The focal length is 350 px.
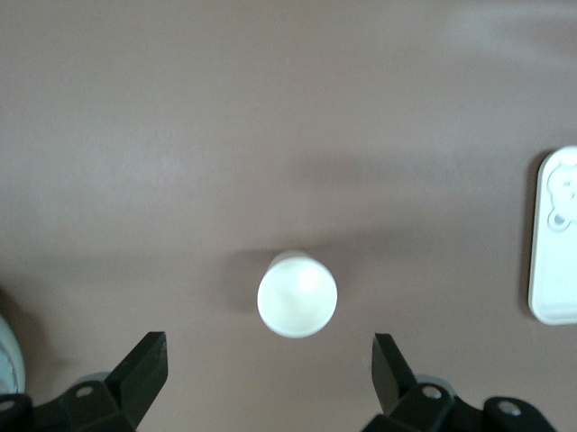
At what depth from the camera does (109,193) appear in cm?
38.4

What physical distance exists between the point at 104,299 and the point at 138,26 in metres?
0.302

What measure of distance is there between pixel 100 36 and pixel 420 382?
16.75 inches

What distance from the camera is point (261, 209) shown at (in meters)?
0.402

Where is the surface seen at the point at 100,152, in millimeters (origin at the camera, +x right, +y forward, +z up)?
(-208, 378, 73)

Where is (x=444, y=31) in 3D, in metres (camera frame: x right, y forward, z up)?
(0.174, 0.393, 0.214)

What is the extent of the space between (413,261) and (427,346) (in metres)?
0.115

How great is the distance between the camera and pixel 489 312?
0.445 metres

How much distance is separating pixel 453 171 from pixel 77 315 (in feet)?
1.544

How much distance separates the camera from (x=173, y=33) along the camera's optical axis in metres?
0.368

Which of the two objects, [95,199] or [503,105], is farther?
[503,105]

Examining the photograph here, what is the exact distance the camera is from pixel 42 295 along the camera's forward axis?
0.393m

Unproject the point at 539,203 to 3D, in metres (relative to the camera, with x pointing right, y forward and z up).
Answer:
(0.303, 0.423, 0.020)

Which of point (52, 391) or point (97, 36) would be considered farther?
point (52, 391)

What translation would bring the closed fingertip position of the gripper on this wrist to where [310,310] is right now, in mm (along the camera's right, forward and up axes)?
(29, 169, -24)

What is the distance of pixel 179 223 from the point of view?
396mm

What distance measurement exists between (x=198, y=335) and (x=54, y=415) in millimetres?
328

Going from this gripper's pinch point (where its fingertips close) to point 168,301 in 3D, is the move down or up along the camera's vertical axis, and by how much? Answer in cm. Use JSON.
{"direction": "down", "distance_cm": 3.4}

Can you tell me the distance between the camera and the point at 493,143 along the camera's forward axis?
416mm

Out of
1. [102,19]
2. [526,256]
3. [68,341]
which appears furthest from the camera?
[526,256]

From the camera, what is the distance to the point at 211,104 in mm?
381

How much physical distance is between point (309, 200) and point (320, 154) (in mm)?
54

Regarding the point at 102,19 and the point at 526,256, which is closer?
the point at 102,19

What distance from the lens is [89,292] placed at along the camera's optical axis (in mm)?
397

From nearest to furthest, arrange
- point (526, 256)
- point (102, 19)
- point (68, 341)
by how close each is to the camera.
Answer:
1. point (102, 19)
2. point (68, 341)
3. point (526, 256)

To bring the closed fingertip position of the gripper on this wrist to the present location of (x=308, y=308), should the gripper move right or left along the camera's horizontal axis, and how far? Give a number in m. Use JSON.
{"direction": "right", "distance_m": 0.027}

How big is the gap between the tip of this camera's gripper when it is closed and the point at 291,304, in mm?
168
